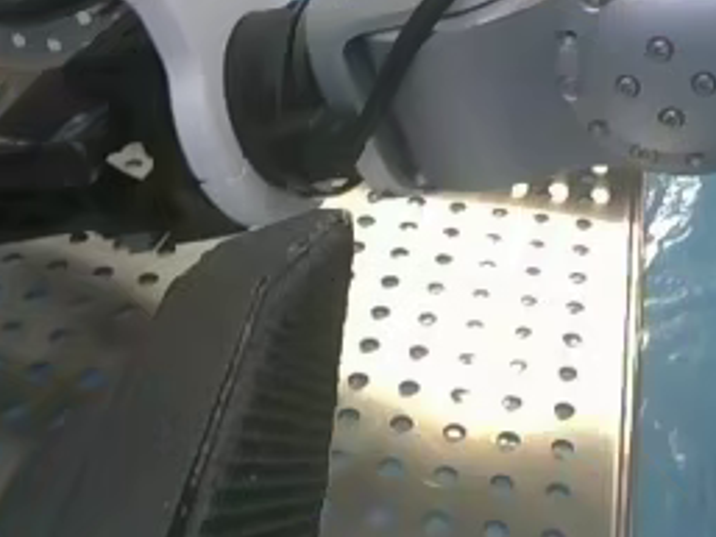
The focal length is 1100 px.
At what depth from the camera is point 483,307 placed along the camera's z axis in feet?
1.12

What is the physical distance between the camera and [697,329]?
1.093 feet

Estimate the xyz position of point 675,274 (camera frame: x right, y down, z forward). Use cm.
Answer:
(10.5, 0.2, 35.3)

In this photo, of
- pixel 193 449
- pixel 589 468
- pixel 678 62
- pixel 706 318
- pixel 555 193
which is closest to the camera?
pixel 193 449

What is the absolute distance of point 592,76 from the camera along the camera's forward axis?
0.23 metres

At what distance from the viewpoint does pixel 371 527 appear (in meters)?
0.28

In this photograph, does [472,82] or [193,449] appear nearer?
[193,449]

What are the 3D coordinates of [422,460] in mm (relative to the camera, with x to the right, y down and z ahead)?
(18, 50, 295)

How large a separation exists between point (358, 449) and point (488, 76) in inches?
4.34

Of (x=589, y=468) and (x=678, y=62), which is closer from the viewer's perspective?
(x=678, y=62)

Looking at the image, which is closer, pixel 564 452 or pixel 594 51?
pixel 594 51

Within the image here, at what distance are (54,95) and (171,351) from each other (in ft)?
0.75

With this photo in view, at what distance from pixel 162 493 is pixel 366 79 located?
0.20 meters

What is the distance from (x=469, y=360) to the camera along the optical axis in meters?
0.33

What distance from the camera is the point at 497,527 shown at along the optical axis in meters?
0.28

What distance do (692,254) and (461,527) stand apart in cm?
13.7

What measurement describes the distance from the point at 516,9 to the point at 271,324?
0.16 m

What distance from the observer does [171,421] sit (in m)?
0.07

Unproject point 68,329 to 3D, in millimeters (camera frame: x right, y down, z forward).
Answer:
(-83, 17, 336)

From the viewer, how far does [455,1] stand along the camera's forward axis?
0.788 feet

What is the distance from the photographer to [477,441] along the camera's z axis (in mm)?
299

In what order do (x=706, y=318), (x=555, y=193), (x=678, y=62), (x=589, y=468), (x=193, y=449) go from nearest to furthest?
1. (x=193, y=449)
2. (x=678, y=62)
3. (x=589, y=468)
4. (x=706, y=318)
5. (x=555, y=193)
